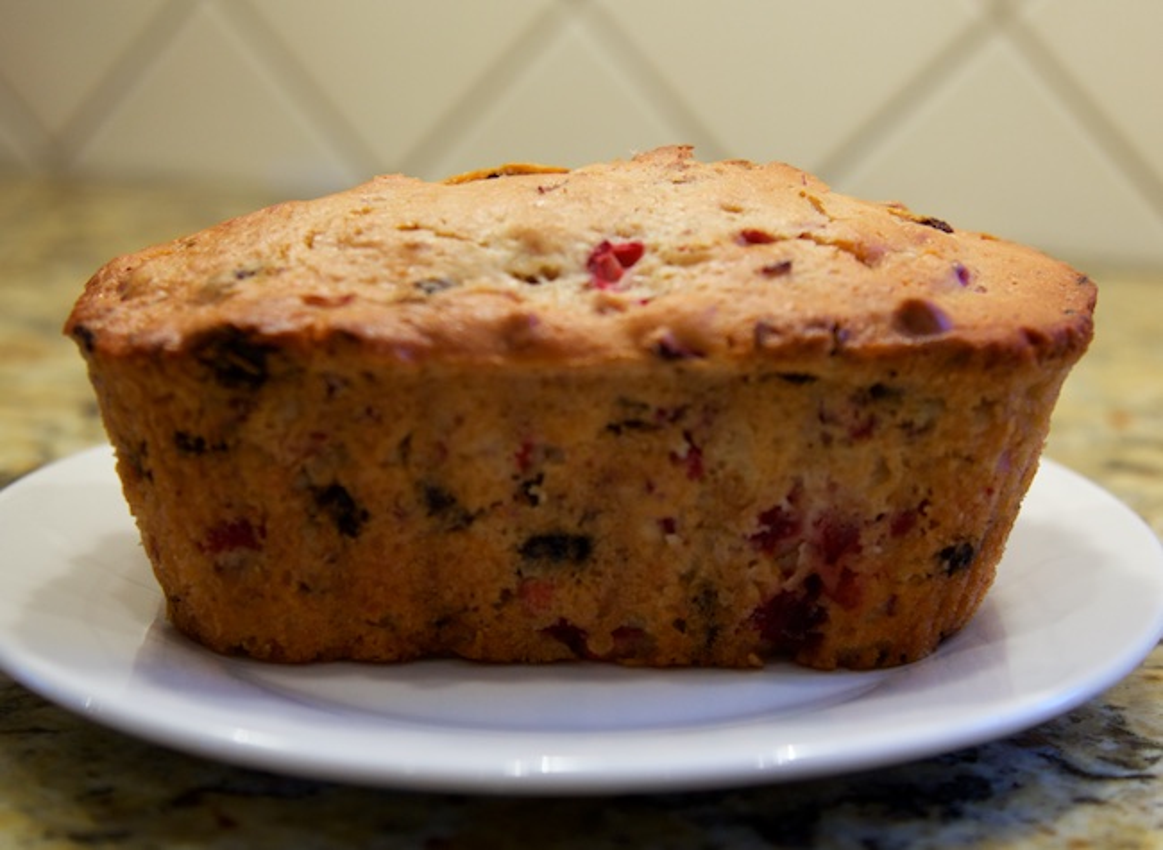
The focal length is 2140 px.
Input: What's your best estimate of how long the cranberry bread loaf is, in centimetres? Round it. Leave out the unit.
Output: 16
